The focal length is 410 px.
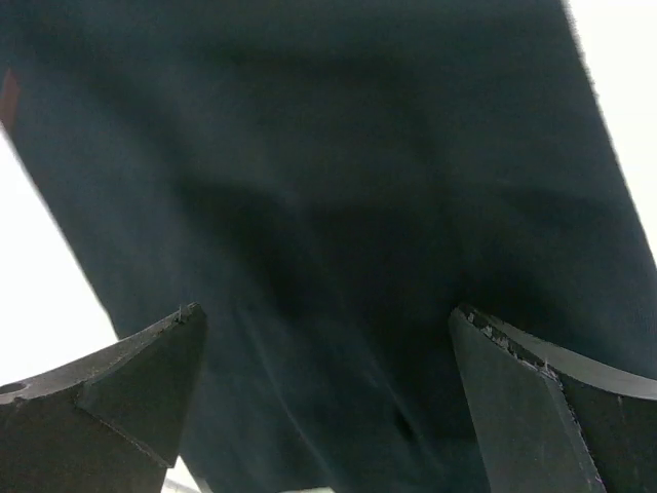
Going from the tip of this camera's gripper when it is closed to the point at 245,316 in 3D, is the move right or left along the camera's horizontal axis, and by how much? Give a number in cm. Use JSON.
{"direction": "left", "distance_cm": 3.5}

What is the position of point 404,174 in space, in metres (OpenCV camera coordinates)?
(0.026, -0.027, 0.138)

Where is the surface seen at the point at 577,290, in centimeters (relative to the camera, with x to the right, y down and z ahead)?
(8.4, 1.3, 13.5)

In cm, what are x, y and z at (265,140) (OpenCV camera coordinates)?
(-2.4, -4.0, 14.6)

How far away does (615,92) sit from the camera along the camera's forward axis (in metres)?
0.12

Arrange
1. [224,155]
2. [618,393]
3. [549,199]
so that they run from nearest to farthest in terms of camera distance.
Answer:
1. [618,393]
2. [549,199]
3. [224,155]

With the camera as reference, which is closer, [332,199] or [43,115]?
[332,199]

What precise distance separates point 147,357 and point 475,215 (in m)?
0.11

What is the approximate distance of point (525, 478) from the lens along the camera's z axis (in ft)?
0.30

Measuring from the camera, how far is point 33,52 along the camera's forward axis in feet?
0.55

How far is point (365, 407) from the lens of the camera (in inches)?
6.86

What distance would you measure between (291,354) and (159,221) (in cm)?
8.2

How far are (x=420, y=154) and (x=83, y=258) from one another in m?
0.17

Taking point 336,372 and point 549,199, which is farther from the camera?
point 336,372

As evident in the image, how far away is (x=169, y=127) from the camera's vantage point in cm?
15.7

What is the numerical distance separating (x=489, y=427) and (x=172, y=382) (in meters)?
0.09

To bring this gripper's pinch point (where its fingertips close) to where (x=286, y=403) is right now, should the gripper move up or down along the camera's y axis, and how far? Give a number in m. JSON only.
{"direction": "down", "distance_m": 0.047}

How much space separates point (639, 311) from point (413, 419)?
9.2cm

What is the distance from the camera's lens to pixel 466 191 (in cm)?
13.5

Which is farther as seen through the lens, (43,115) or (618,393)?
(43,115)

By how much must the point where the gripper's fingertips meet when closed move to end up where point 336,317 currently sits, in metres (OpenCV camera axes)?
(0.004, 0.004, 0.014)

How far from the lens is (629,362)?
0.14 m

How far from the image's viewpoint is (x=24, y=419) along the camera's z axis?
2.39 inches

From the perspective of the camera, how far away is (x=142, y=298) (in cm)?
19.5

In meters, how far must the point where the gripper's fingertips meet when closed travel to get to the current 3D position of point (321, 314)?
0.02

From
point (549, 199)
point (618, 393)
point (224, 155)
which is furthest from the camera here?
point (224, 155)

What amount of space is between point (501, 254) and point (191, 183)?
0.397ft
